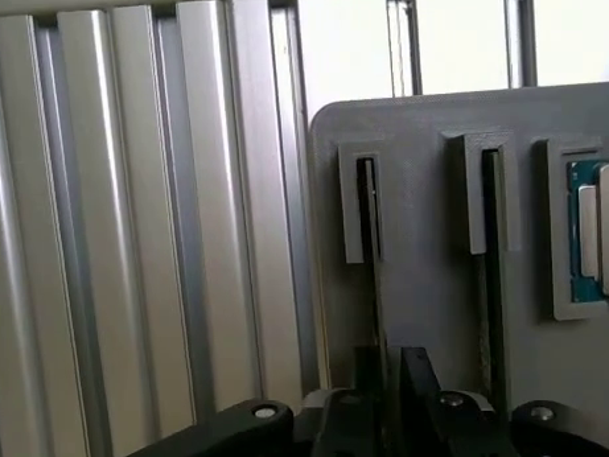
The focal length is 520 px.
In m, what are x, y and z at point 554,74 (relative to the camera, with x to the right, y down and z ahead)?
(0.086, -0.053, 0.171)

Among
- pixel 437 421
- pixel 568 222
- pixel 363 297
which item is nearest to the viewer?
pixel 437 421

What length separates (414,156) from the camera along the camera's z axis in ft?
0.557

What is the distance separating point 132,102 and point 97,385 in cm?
10.3

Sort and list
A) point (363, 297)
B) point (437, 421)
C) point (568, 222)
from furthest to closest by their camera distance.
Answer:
point (363, 297) > point (568, 222) > point (437, 421)

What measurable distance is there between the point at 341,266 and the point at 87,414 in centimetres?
10.9

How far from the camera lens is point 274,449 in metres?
0.101

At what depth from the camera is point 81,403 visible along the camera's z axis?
0.640ft

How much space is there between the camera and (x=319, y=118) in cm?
17.3

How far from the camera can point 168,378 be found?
0.629 feet

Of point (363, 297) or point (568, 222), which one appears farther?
point (363, 297)

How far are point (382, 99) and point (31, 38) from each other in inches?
4.80

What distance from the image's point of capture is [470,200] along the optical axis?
149 mm

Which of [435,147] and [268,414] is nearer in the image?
[268,414]

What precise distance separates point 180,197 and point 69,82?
0.178ft

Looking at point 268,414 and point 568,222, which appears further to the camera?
point 568,222

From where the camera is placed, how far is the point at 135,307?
0.626ft

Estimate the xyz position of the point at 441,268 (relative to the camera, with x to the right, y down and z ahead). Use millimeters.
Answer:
(46, 14, 172)

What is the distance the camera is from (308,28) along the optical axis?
0.177 metres

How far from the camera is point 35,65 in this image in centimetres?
18.5

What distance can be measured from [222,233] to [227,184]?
0.68 inches

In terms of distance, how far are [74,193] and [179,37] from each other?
0.066 meters

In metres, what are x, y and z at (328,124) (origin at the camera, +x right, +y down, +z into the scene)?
(0.008, -0.034, 0.172)
